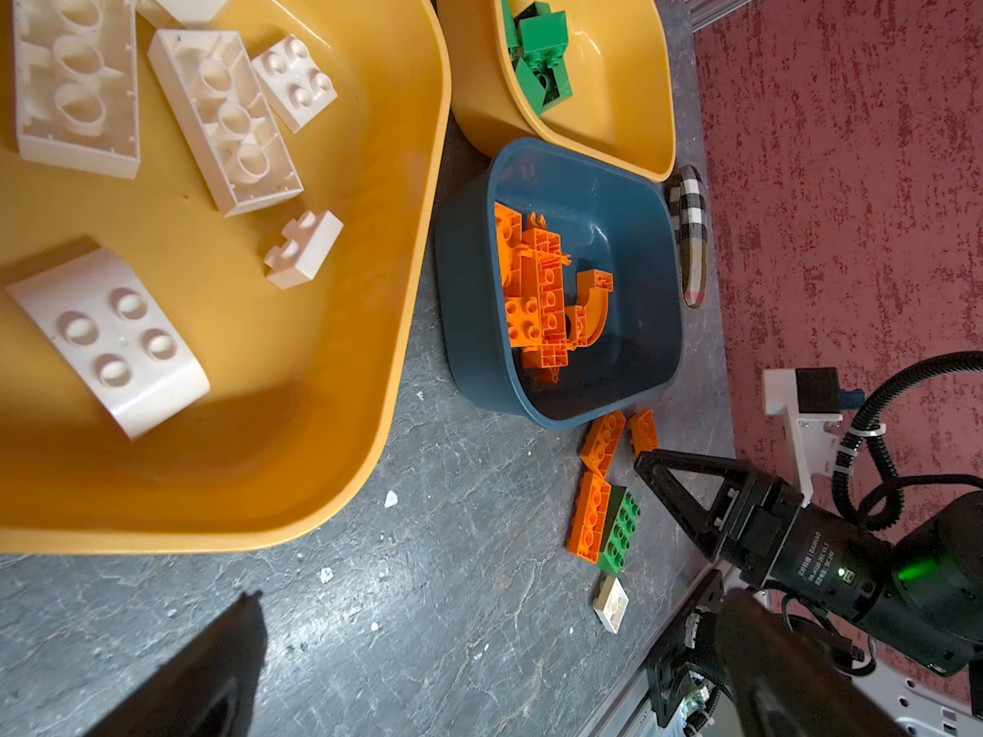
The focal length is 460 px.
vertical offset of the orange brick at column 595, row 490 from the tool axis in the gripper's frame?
0.193 m down
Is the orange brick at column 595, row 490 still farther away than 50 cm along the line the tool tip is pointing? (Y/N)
N
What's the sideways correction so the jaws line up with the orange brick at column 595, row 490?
0.091 m to the right
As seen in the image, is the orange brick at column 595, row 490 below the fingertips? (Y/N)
N
